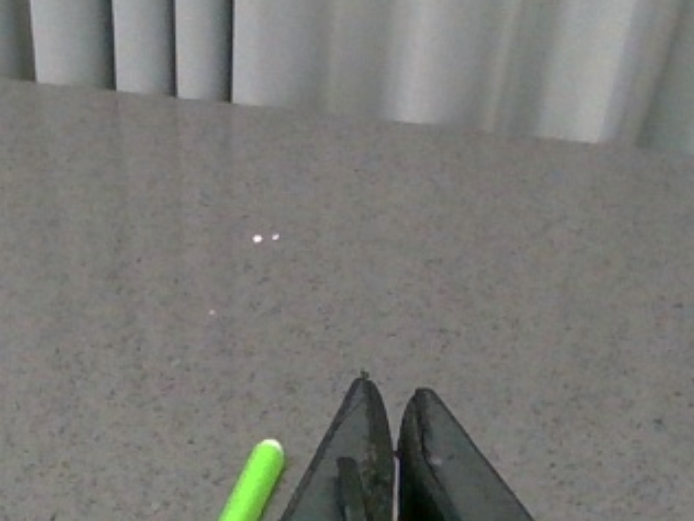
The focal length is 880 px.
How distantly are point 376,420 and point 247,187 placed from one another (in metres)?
0.521

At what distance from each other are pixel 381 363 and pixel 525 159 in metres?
0.265

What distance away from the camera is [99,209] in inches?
22.36

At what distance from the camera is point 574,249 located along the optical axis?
0.566m

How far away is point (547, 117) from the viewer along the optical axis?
27.72 inches

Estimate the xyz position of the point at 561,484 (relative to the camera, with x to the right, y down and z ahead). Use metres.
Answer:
(0.097, 0.101, 0.407)

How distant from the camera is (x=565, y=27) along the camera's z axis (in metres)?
0.664

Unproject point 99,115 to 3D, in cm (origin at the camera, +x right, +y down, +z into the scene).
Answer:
(-19.6, -11.5, 68.3)

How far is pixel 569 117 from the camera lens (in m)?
0.694

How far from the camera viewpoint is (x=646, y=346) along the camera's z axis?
490mm

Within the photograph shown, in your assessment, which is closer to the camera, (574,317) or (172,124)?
(574,317)

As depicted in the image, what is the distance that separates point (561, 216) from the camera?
23.56 inches

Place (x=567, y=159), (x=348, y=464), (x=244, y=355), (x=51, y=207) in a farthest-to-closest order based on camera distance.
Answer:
(x=567, y=159) → (x=51, y=207) → (x=244, y=355) → (x=348, y=464)

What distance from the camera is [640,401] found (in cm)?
45.5

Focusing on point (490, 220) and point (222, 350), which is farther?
point (490, 220)

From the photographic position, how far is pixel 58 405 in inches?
16.67

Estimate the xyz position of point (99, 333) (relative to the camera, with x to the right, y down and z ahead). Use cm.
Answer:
(-13.3, 3.9, 46.9)

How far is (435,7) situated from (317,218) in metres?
0.197

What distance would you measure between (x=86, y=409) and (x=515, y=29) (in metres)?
0.442

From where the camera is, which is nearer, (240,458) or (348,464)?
(348,464)

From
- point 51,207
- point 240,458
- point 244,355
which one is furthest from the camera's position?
point 51,207

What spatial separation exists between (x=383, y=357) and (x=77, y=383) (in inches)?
6.18

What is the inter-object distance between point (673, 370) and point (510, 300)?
9.6 cm
